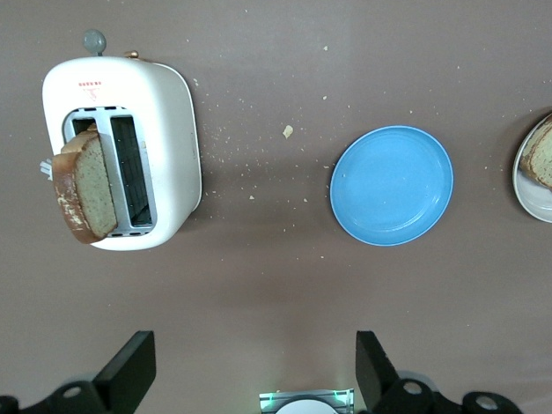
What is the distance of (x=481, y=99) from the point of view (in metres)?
0.53

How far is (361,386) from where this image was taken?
0.456 feet

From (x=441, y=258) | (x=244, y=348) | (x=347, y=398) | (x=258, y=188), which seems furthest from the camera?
(x=347, y=398)

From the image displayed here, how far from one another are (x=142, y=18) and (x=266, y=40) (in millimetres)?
178

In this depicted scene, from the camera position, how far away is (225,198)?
1.861 feet

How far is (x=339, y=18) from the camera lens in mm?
487

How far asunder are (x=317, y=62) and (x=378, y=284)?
39.8cm

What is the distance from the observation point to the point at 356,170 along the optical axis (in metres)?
0.55

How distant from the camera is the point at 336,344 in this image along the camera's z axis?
0.66 meters

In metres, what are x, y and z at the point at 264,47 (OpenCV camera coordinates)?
(-0.017, -0.233, 0.497)

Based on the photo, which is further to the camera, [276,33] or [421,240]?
[421,240]

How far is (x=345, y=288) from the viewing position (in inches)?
24.59

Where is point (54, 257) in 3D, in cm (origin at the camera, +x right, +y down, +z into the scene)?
(-38.9, 8.9, 59.5)

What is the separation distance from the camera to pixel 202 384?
690mm

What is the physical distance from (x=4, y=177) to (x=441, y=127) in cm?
70.5

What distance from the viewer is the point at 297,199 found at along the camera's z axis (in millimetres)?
570

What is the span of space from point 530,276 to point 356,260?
13.01 inches

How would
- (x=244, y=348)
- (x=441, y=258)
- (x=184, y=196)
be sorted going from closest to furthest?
1. (x=184, y=196)
2. (x=441, y=258)
3. (x=244, y=348)

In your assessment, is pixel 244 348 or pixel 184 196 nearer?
pixel 184 196

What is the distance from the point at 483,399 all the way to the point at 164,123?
1.231 feet

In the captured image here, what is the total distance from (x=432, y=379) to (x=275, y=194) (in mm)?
515

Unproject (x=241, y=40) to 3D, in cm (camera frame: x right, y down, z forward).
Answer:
(-5.0, -24.2, 49.4)

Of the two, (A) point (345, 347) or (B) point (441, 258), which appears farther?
(A) point (345, 347)
